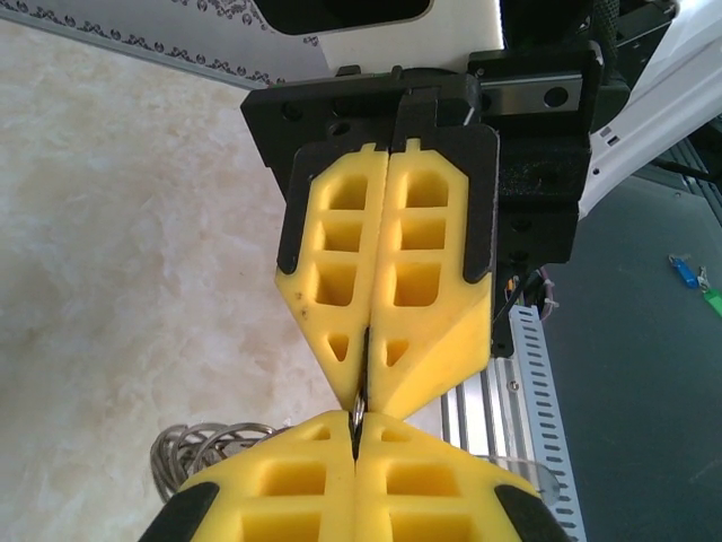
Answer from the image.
Question: Is the spot at pixel column 84, row 478 located more distant from the camera compared to the spot at pixel column 332, row 491?
Answer: yes

Question: The spot at pixel column 615, row 258 or the spot at pixel column 73, row 456: which one is farther away from the camera?
Answer: the spot at pixel column 615, row 258

Question: In this picture, how far from the camera is the spot at pixel column 698, row 44, in inches?
Answer: around 12.0 in

Question: What's the distance from my viewpoint to the spot at pixel column 78, row 418, in inches?
Answer: around 13.1 in

Question: Depth estimate for the spot at pixel column 606, row 149, please. In inches, please.
Answer: around 14.4 in

